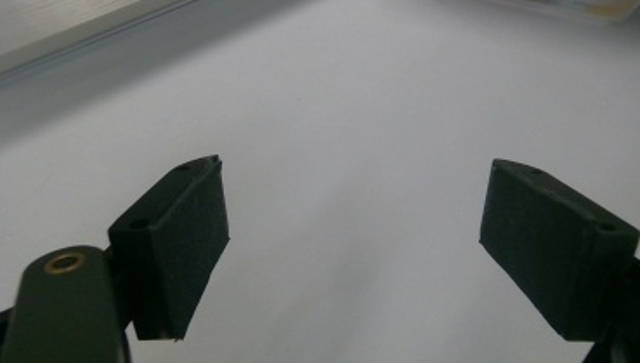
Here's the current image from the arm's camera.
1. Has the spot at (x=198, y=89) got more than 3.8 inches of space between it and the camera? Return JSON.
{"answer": true}
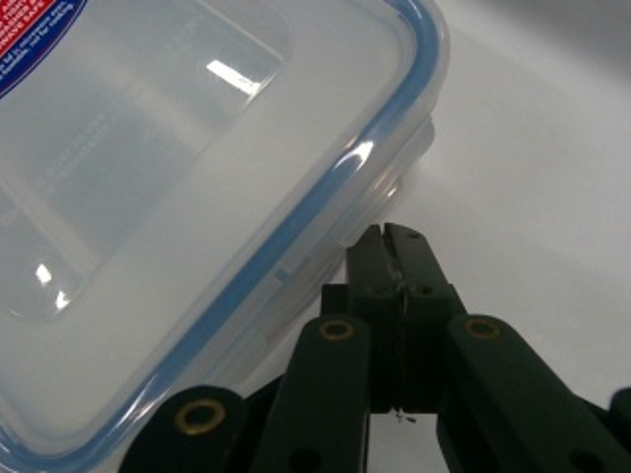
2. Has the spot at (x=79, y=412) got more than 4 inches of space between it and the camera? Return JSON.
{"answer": true}
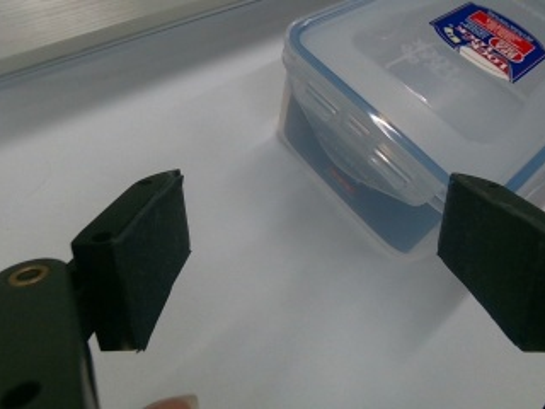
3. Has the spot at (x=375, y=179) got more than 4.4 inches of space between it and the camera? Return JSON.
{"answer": true}
